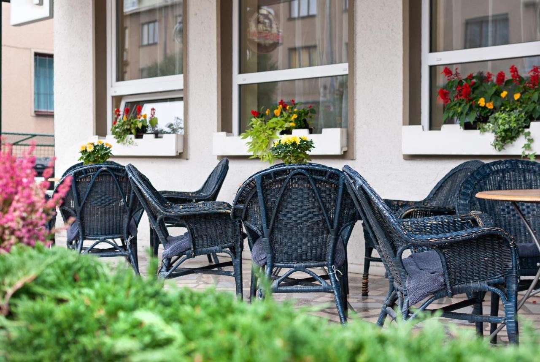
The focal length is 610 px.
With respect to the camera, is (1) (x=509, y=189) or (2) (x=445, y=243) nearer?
(2) (x=445, y=243)

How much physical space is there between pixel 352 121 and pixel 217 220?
1956 millimetres

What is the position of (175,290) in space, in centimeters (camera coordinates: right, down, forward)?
(-15, 17, 96)

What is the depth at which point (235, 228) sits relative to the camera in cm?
350

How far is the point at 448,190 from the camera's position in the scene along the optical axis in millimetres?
3857

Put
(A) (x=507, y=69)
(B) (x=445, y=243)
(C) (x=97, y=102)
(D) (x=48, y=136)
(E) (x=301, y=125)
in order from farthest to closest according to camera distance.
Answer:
(D) (x=48, y=136) → (C) (x=97, y=102) → (E) (x=301, y=125) → (A) (x=507, y=69) → (B) (x=445, y=243)

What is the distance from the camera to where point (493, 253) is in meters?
2.35

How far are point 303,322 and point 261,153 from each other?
14.7 ft

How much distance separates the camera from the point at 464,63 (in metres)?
4.72

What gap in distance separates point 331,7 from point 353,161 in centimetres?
151

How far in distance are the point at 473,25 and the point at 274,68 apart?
6.36ft

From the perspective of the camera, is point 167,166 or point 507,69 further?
point 167,166

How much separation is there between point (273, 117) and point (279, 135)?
51cm

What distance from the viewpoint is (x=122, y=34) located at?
718 cm

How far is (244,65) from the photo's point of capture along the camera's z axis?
6.09m

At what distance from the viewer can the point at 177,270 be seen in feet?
11.7

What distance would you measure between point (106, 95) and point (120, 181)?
3301mm

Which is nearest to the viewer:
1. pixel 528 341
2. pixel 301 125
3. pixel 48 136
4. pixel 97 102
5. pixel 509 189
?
pixel 528 341

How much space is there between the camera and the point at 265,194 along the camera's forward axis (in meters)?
3.04

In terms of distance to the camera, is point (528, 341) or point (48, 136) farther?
point (48, 136)

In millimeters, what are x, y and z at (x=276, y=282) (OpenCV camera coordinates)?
(33, 507, 3033)

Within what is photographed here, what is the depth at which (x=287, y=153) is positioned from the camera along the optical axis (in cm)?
366

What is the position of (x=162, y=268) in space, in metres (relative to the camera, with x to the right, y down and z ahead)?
(-0.63, 0.51, 3.52)
